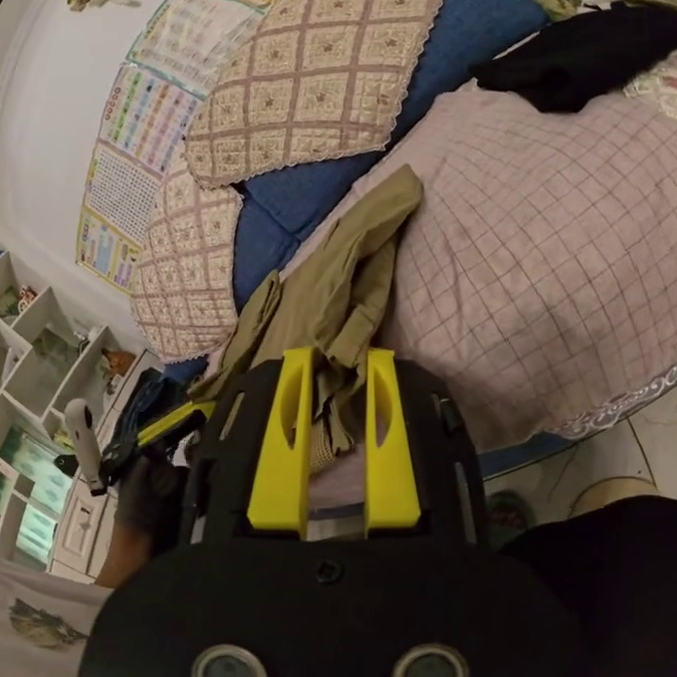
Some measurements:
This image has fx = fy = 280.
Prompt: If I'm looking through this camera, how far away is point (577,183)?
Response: About 154 millimeters.

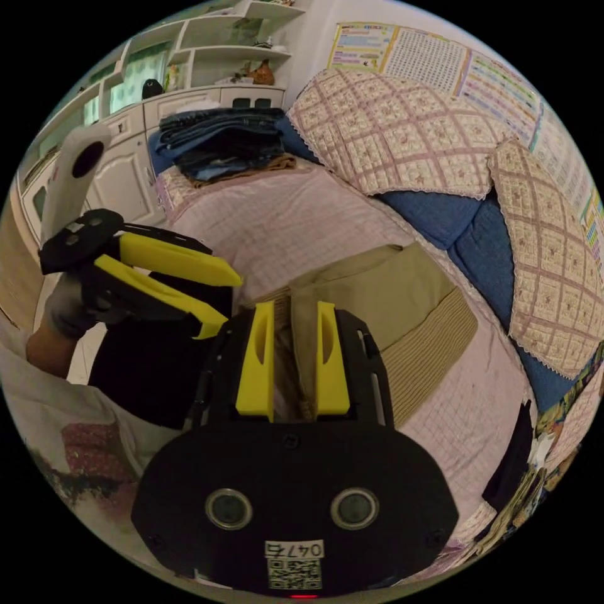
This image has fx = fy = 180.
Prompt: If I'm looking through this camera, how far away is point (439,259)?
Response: About 514 millimeters.

